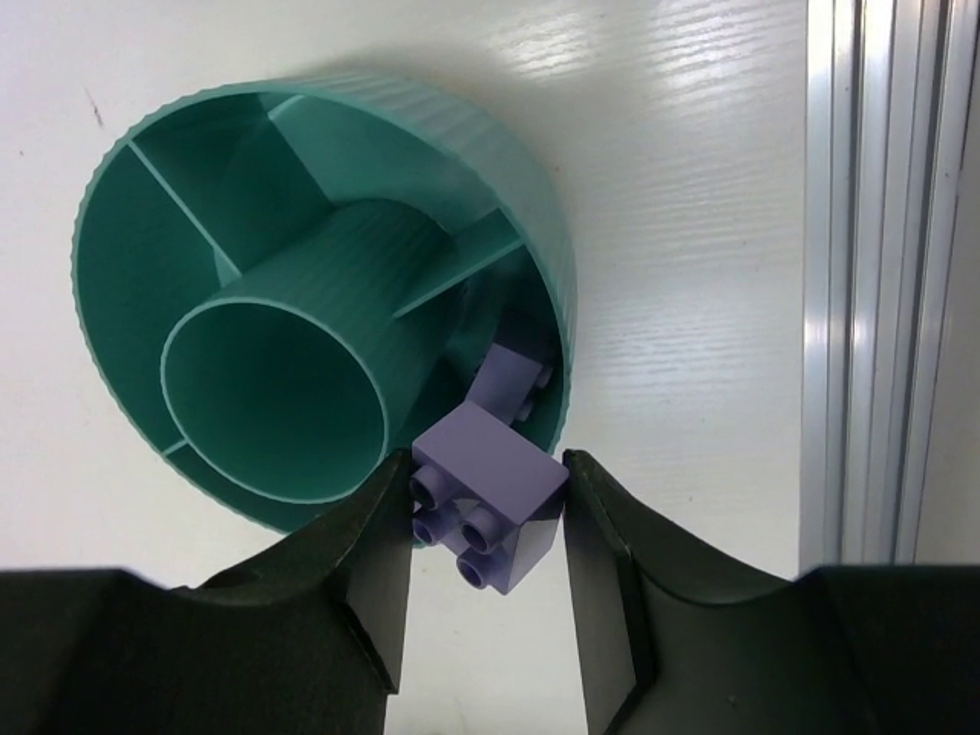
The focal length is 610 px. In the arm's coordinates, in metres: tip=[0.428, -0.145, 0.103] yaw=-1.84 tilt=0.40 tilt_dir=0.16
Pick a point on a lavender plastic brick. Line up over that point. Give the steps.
Lavender plastic brick: at (487, 503)
Spot straight below the gripper: (489, 462)
Error right in the image ≈ 0.003 m
Error up in the image ≈ 0.006 m (as if seen from straight overhead; perspective puts the point's pixel below the landing spot)
Image right, in the arm's axes = (cos(yaw), sin(yaw)) = (cos(-1.84), sin(-1.84)) = (-0.266, -0.964)
Image up, in the arm's axes = (-sin(yaw), cos(yaw)) = (0.964, -0.266)
Move = error right × image right + error up × image up = 0.003 × (-0.266, -0.964) + 0.006 × (0.964, -0.266) = (0.005, -0.004) m
Target = tip + move = (0.428, -0.145) + (0.005, -0.004) = (0.433, -0.149) m
Distance to move = √(0.005² + (-0.004)²) = 0.006 m
Lined up before the move (within 0.02 m)? 0.006 < 0.02, so yes
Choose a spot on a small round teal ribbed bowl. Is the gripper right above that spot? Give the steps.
Small round teal ribbed bowl: at (490, 170)
Spot straight below the gripper: (489, 462)
Error right in the image ≈ -0.006 m
Error up in the image ≈ 0.063 m
Image right, in the arm's axes = (cos(yaw), sin(yaw)) = (cos(-1.84), sin(-1.84)) = (-0.266, -0.964)
Image up, in the arm's axes = (-sin(yaw), cos(yaw)) = (0.964, -0.266)
Move = error right × image right + error up × image up = -0.006 × (-0.266, -0.964) + 0.063 × (0.964, -0.266) = (0.062, -0.011) m
Target = tip + move = (0.428, -0.145) + (0.062, -0.011) = (0.490, -0.156) m
Distance to move = √(0.062² + (-0.011)²) = 0.063 m
Lined up (within 0.02 m)? 0.063 ≥ 0.02, so no
